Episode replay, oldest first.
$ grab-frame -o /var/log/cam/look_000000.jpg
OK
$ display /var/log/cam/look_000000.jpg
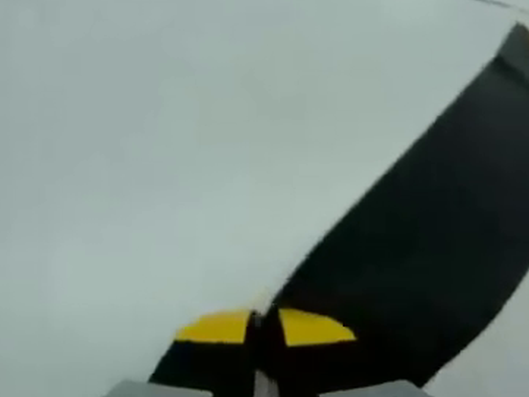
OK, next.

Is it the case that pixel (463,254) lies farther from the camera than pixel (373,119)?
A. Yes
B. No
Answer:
B
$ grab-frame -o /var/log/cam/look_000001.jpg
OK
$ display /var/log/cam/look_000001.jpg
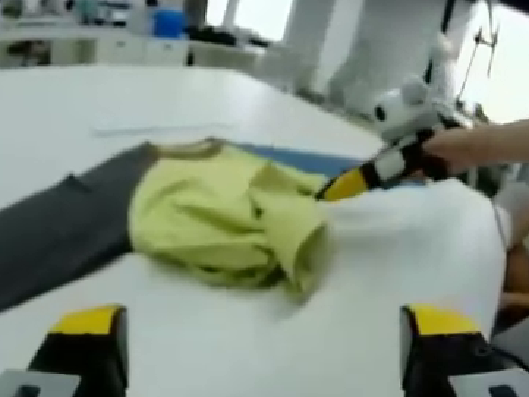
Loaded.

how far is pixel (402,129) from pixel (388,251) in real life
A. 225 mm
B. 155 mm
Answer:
B
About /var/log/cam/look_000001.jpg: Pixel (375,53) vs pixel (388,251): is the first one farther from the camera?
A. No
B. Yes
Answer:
B
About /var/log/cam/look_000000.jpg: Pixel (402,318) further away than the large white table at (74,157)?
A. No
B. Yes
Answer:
A
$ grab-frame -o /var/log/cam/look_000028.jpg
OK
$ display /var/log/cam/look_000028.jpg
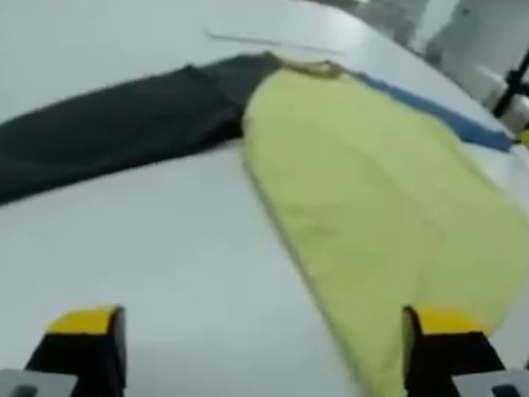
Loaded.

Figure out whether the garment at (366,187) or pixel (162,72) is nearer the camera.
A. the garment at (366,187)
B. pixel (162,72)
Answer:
A
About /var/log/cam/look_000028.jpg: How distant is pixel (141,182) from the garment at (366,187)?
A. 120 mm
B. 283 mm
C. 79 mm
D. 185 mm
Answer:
D
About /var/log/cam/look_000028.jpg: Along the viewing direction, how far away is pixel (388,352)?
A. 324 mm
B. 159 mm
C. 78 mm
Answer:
B
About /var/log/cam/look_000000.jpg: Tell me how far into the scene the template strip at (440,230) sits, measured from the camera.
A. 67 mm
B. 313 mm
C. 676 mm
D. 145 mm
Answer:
D
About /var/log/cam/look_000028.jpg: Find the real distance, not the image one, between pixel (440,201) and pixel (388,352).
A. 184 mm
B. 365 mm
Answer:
A
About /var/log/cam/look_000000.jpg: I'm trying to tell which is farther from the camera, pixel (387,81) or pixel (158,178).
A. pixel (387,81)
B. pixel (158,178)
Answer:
A
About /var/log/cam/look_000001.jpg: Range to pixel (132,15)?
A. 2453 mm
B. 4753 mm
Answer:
A
